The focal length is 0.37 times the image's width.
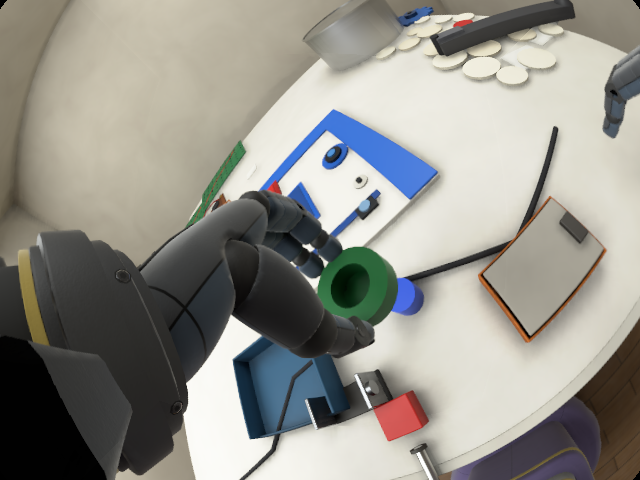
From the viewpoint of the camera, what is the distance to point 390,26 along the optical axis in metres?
0.58

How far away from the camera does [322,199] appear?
1.630ft

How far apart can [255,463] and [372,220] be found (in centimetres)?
55.6

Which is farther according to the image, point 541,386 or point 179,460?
point 179,460

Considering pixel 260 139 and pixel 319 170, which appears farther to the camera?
pixel 260 139

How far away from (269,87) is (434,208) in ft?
4.44

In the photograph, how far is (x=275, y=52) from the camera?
3.567ft

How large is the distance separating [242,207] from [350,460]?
0.37 meters

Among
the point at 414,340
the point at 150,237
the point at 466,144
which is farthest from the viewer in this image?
the point at 150,237

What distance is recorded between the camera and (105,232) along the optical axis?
1375mm

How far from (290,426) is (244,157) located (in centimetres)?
109.2

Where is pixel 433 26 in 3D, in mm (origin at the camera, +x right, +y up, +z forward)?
(372, 699, 490)

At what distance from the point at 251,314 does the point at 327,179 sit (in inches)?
18.55

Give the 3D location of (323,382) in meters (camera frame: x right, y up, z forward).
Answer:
(0.005, -0.196, 0.286)

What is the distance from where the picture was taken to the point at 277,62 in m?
1.14

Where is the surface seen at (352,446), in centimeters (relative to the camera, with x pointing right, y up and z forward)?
(4.7, -29.8, 25.0)

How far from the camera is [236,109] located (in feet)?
4.11

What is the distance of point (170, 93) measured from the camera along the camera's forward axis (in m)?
1.02

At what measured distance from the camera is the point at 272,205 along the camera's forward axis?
4.74 inches

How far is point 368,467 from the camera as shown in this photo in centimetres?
21.9

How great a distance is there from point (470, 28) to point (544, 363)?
67.8cm

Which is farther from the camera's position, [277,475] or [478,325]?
[277,475]

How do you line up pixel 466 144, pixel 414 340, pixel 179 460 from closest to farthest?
pixel 414 340, pixel 466 144, pixel 179 460
